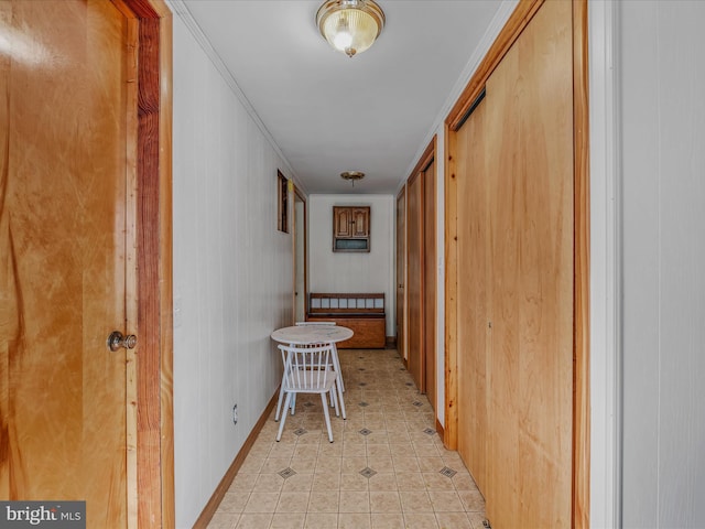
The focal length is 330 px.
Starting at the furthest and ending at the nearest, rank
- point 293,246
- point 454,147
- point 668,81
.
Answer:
point 293,246 → point 454,147 → point 668,81

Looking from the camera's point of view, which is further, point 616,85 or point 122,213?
point 122,213

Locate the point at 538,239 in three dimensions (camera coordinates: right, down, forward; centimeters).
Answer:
(67, -9, 120)

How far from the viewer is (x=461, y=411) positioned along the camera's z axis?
2.24 meters

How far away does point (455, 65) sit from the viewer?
187 centimetres

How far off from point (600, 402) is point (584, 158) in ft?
2.24

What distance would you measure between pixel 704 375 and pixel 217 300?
1.87 metres

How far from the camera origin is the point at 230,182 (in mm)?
2047

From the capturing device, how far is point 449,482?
200 centimetres

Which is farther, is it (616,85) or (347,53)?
(347,53)

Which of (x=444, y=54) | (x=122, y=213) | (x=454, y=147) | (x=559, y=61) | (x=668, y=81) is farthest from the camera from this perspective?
(x=454, y=147)

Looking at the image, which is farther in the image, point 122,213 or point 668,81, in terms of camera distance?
point 122,213

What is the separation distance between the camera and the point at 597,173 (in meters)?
0.91

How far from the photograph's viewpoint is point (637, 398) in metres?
0.83

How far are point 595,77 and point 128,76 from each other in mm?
1581

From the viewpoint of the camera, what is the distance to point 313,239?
18.3ft

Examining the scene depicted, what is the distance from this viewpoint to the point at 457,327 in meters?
2.31

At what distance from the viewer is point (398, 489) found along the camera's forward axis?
1928mm

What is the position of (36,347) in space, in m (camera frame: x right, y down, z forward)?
(-0.85, 0.22, 0.90)

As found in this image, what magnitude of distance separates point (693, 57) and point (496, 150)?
851 mm

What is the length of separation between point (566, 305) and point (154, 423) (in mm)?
1531

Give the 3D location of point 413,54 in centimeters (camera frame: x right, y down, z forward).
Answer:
(32, -112, 177)

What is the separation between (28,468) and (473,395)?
6.46 feet
